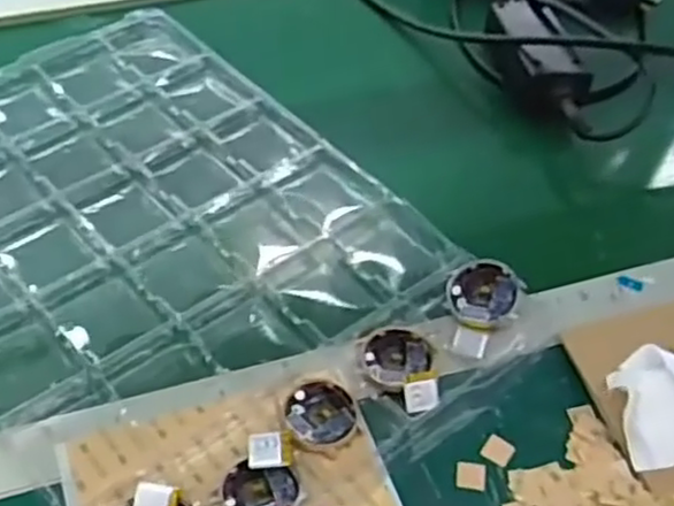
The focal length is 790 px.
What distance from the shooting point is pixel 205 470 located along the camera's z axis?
42.0cm

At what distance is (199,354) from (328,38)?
0.45 metres

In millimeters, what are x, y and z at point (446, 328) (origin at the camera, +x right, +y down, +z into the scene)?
(68, 48, 496)

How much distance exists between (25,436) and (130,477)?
0.209ft

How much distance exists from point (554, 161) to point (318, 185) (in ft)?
0.64

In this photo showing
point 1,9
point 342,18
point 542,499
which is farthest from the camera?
point 342,18

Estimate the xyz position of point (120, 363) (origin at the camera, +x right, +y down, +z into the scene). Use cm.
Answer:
(-12.9, 6.7, 46.4)

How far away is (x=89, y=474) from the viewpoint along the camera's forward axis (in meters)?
0.42

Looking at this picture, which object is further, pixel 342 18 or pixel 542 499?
pixel 342 18

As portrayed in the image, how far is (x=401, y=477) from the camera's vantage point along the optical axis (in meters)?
0.42

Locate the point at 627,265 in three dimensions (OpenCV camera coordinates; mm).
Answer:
(201, 11, 558)

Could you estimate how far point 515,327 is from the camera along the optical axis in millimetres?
494

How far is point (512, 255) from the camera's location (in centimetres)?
72.5

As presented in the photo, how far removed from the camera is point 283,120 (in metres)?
0.62

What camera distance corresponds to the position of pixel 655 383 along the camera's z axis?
17.83 inches

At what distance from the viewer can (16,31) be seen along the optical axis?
27.36 inches

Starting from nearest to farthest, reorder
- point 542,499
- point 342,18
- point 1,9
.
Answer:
point 542,499 → point 1,9 → point 342,18

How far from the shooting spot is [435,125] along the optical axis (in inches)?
30.31

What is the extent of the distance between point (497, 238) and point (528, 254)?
1.55 inches

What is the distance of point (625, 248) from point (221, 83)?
333 mm

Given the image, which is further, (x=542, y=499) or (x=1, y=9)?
(x=1, y=9)

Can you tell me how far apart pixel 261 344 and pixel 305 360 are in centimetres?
3.0
